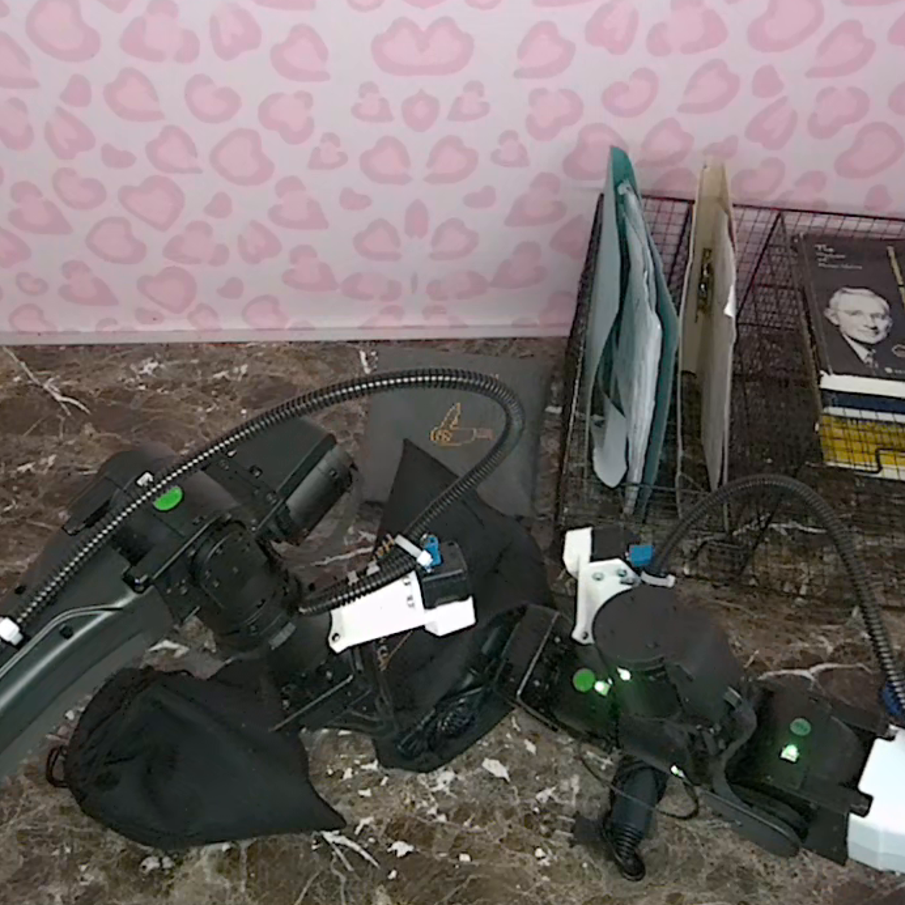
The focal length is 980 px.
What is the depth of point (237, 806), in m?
0.806
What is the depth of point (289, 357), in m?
1.223
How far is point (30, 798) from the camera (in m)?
0.877
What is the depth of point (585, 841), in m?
0.842
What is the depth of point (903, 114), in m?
1.041
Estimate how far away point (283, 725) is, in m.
0.572
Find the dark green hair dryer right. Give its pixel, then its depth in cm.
(619, 828), 83.2 cm
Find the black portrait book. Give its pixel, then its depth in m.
(891, 313), 0.940 m
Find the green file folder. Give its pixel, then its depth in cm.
(636, 407), 91.9 cm
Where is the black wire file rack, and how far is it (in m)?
(816, 369), 0.894 m
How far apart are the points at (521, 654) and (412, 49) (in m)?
0.629
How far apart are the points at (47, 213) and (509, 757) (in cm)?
77.9
